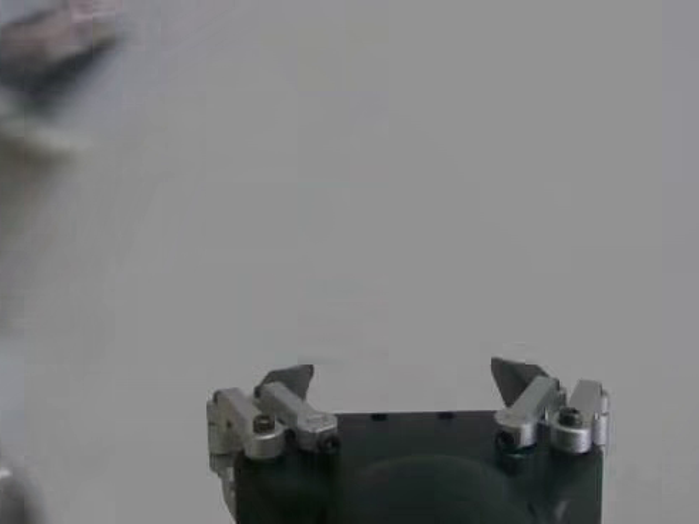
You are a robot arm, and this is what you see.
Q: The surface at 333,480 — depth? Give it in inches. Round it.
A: 5 inches
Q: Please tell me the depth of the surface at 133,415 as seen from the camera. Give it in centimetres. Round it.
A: 56 centimetres
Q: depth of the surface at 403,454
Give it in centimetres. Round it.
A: 14 centimetres
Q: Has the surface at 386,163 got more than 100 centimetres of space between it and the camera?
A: No
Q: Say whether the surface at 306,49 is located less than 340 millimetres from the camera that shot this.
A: No
